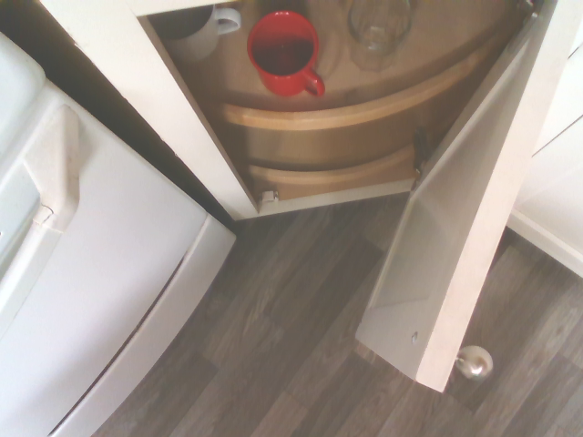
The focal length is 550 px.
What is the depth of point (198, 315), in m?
1.146
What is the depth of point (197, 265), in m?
0.925
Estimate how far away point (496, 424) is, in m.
1.079
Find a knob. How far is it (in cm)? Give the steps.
Location: (472, 362)
Edges: (473, 345), (473, 380)
Span in the image = 380 - 345 = 35 px
Real span ≈ 6.6 cm
Distance from the camera = focal length * real span / span in the image = 550 * 6.6 / 35 = 103.7 cm
